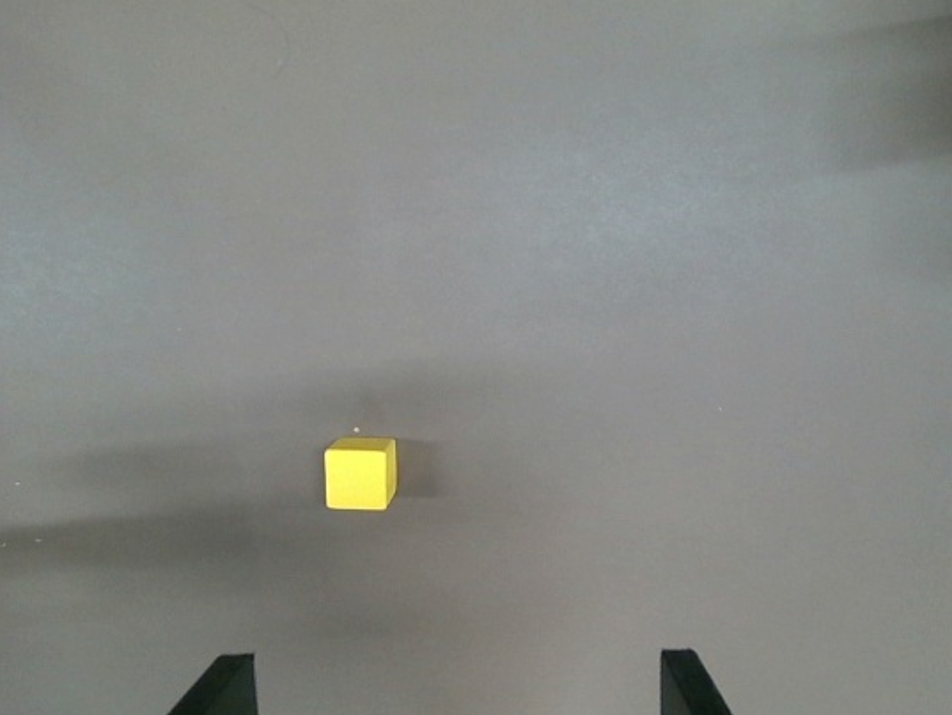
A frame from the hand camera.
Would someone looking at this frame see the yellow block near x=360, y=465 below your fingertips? no
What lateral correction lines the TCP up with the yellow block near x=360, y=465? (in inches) 3.9 inches to the left
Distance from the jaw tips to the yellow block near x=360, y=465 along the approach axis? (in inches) 14.9 inches
